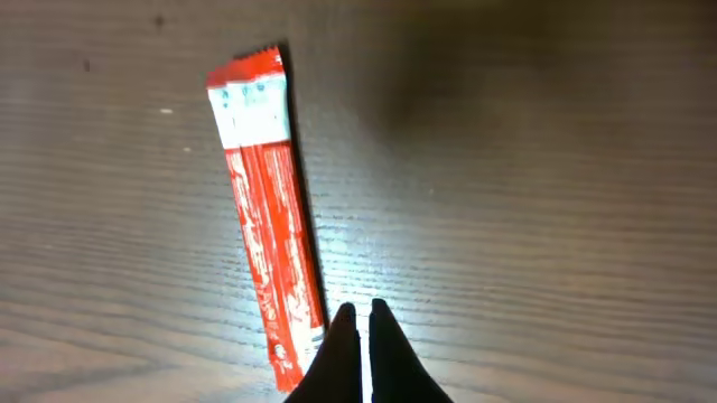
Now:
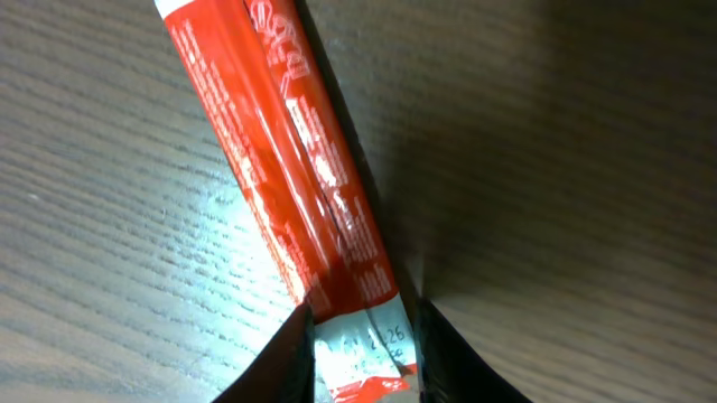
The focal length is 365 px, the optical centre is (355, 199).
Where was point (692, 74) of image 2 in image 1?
[610, 91]
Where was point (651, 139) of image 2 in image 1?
[601, 132]
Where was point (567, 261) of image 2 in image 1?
[575, 219]
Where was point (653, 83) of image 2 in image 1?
[590, 101]
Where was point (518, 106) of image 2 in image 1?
[514, 136]
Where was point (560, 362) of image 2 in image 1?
[593, 285]
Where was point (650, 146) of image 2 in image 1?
[601, 136]
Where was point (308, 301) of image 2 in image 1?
on the gripper
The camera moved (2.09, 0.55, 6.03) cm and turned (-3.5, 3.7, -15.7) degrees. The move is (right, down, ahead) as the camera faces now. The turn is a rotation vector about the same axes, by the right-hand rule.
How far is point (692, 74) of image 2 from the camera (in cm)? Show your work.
In image 1: (610, 91)
Lens distortion: small
With the camera's turn undone = (610, 91) rotated by (3.5, -3.7, 15.7) degrees = (601, 140)
Shift in x = 601 − 692 = -91 px
Pixels from centre = 601 − 355 = 246 px
Depth = (focal length × move right − pixels from centre × move ahead) ÷ shift = (365 × 2.09 − 246 × 6.03) ÷ (-91) = (762.85 − 1483.38) ÷ (-91) = -720.53 ÷ (-91) = 7.9 cm
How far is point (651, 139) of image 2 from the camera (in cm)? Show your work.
In image 1: (601, 132)
Lens distortion: small
With the camera's turn undone = (601, 132) rotated by (3.5, -3.7, 15.7) degrees = (581, 176)
Shift in x = 581 − 651 = -70 px
Pixels from centre = 581 − 355 = 226 px
Depth = (focal length × move right − pixels from centre × move ahead) ÷ shift = (365 × 2.09 − 226 × 6.03) ÷ (-70) = (762.85 − 1362.78) ÷ (-70) = -599.93 ÷ (-70) = 8.6 cm
